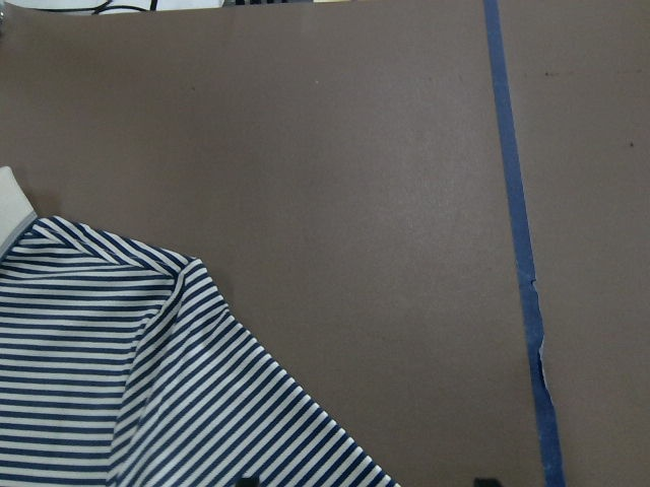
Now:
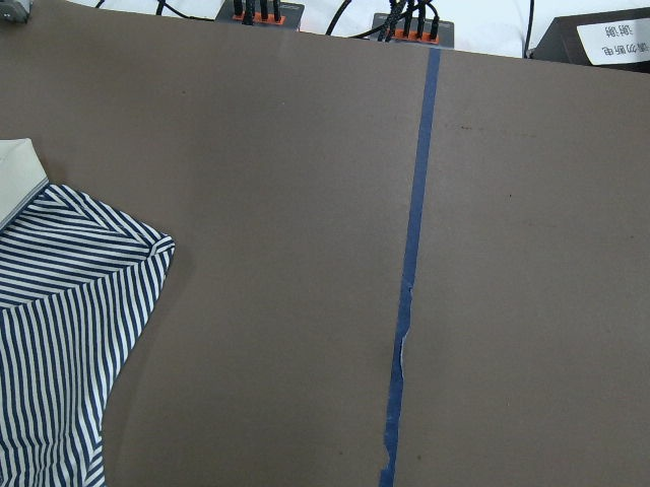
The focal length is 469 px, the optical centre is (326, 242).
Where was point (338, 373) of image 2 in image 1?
[460, 413]
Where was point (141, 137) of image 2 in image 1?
[148, 147]
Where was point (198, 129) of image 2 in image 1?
[217, 126]
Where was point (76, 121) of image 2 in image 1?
[66, 140]
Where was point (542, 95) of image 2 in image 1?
[634, 24]
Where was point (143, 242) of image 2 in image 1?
[166, 272]
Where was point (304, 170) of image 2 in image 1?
[358, 155]
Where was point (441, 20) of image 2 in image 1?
out of view
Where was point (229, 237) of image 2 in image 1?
[276, 251]
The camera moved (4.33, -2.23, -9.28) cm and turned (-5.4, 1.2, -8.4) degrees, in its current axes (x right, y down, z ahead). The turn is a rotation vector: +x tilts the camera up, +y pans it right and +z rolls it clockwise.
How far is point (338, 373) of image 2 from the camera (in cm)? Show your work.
Match in image 1: (460, 413)
Lens distortion: small
Without the rotation = (460, 413) rotated by (5.4, -1.2, 8.4) degrees = (423, 380)
Shift in x = 423 - 338 = 85 px
Pixels from centre = 423 - 326 = 97 px
Depth = (focal length * move right - pixels from centre * move ahead) / shift = (469 * 4.33 - 97 * (-9.28)) / 85 = (2030.77 - (-900.16)) / 85 = 2930.93 / 85 = 34.5 cm
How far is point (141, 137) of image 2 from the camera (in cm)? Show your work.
Match in image 1: (148, 147)
Lens distortion: small
Without the rotation = (148, 147) rotated by (5.4, -1.2, 8.4) degrees = (151, 72)
Shift in y = 72 - 137 = -65 px
Pixels from centre = 72 - 242 = -170 px
Depth = (focal length * move down - pixels from centre * move ahead) / shift = (469 * (-2.23) - (-170) * (-9.28)) / (-65) = (-1045.87 - 1577.6) / (-65) = -2623.47 / (-65) = 40.4 cm
